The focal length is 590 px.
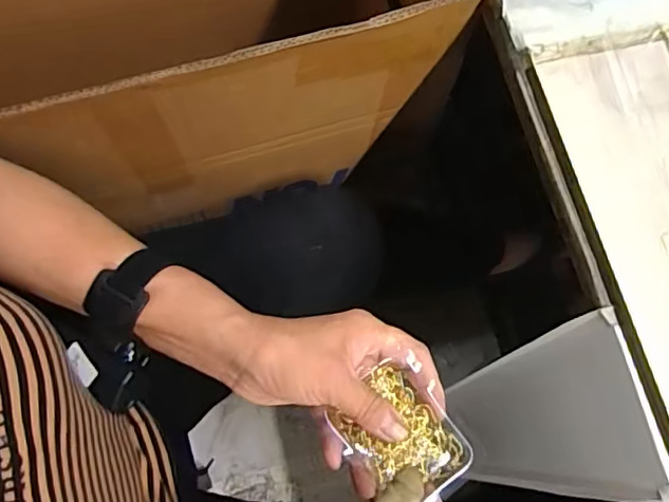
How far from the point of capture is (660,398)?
1.224ft

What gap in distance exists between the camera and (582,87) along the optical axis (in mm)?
431

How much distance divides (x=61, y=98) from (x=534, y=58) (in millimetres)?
346

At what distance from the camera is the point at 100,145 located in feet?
1.611

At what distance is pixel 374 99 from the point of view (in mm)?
562

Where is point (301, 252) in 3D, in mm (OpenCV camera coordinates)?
(-33, 1, 589)

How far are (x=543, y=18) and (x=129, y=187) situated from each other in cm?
40.3

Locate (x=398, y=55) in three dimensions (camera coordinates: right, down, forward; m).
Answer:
(0.055, -0.166, 0.500)

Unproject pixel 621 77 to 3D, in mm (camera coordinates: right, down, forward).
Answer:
(208, -126, 432)

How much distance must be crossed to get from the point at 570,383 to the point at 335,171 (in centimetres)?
36.9

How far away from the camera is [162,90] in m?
0.443

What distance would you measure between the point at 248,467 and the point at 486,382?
0.697 meters

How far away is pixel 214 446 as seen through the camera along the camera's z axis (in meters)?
1.027

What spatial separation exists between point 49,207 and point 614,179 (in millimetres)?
377

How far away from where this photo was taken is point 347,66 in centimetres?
49.3

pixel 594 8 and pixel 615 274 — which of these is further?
pixel 594 8

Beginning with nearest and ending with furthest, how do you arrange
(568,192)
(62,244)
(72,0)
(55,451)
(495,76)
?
(55,451) < (62,244) < (568,192) < (495,76) < (72,0)

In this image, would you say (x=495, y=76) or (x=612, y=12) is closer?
(x=612, y=12)

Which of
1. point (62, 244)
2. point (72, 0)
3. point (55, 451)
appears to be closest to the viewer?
point (55, 451)

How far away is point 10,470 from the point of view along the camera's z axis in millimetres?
268

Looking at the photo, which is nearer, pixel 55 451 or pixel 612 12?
pixel 55 451

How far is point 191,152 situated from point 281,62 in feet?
0.487

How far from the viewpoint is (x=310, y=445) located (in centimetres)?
104.7
